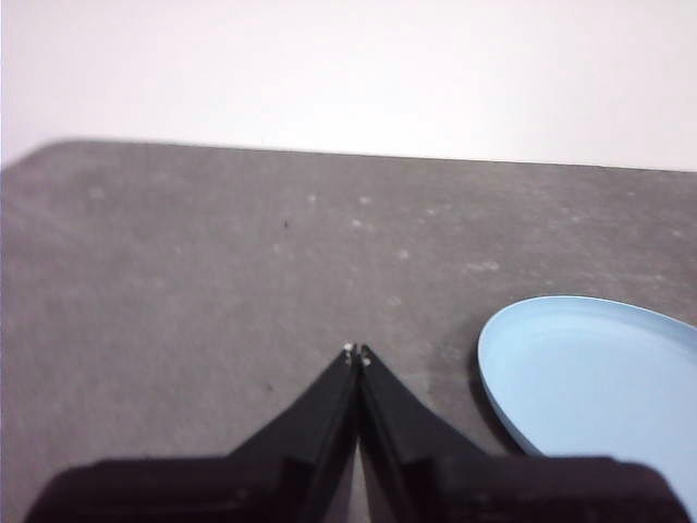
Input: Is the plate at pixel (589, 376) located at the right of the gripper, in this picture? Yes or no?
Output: yes
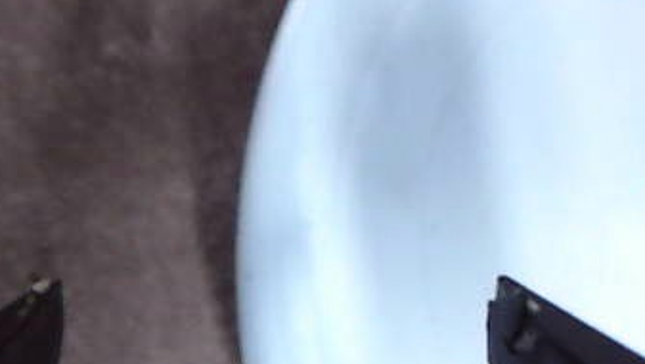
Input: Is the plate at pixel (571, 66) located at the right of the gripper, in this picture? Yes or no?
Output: yes
